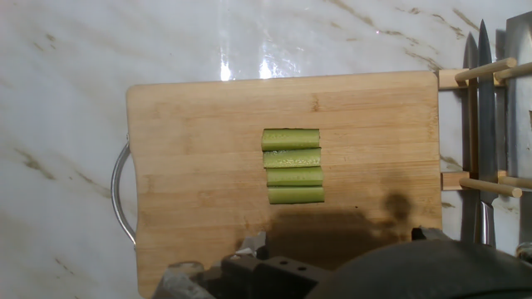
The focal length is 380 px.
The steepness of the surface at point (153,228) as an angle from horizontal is 2°.
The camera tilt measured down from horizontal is 89°.
